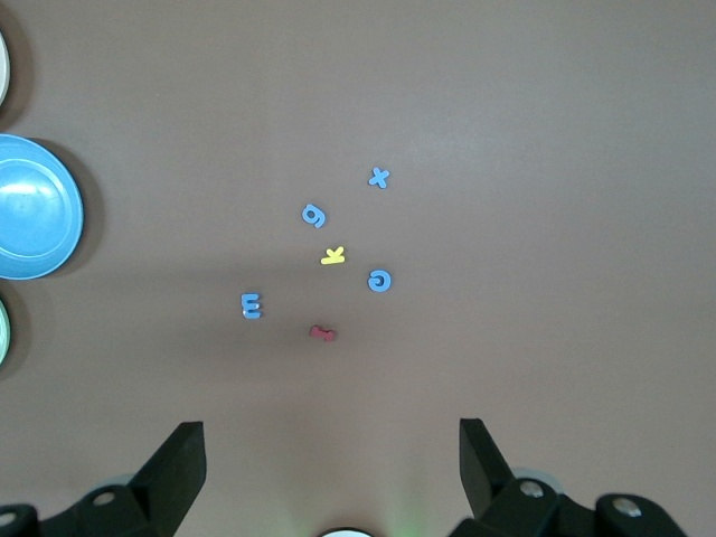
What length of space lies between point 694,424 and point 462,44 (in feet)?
2.167

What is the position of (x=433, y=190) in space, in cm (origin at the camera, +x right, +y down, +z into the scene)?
(10.1, -11.0, 60.1)

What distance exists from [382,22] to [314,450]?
0.623m

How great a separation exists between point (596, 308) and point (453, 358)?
0.723ft

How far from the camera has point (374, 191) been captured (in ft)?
1.976

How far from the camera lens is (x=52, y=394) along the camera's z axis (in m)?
0.662

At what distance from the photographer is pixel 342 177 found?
0.600 meters

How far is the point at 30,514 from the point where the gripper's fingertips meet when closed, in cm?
9.2

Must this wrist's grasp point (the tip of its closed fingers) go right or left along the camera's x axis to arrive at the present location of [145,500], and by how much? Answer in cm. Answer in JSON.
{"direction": "left", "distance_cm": 4.5}

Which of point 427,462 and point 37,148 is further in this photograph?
point 427,462

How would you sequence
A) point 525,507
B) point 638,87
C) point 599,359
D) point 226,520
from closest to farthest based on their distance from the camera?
point 525,507 → point 638,87 → point 599,359 → point 226,520

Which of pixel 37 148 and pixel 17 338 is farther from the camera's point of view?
pixel 17 338

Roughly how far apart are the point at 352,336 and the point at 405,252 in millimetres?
146

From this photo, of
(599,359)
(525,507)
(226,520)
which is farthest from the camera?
(226,520)

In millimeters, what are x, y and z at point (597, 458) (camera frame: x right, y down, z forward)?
(371, 293, 669)

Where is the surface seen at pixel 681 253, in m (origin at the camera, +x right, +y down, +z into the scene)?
(0.459, -0.024, 0.611)

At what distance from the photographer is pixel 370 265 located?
0.621 metres

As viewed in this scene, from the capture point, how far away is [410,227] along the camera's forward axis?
2.003 ft

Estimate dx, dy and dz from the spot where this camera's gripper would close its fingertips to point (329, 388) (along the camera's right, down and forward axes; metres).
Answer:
(-0.036, 0.119, 0.490)

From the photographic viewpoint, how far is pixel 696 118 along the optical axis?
57.9 centimetres

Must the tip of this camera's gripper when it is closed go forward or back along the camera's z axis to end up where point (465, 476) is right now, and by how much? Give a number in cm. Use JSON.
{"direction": "back", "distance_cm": 2.5}

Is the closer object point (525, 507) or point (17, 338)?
point (525, 507)

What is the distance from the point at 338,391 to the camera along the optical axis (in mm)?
654

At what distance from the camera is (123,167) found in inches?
23.63

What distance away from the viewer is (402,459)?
673mm

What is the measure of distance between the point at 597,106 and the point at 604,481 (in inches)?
22.31

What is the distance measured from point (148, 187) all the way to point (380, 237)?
0.335m
